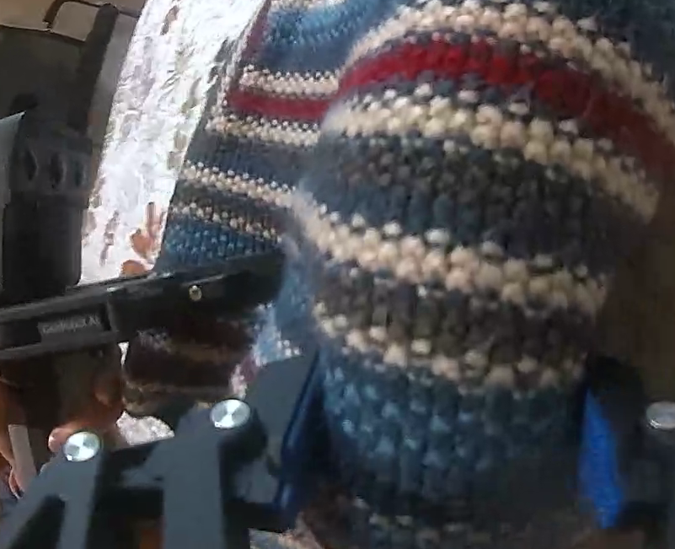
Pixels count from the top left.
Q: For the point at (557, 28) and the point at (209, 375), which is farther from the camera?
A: point at (209, 375)
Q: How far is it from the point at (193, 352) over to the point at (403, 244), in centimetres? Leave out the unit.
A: 12.6
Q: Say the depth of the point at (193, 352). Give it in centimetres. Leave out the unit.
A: 18.8
